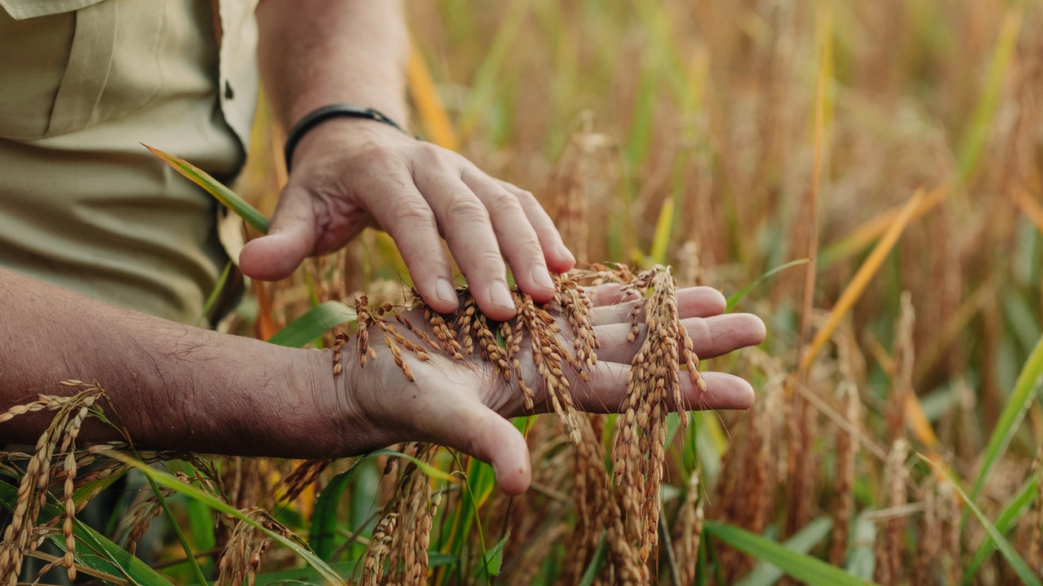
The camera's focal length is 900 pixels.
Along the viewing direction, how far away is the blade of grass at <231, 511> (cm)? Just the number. 32.0
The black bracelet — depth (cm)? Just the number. 49.6
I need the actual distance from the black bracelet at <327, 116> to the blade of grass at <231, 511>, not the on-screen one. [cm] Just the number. 24.9
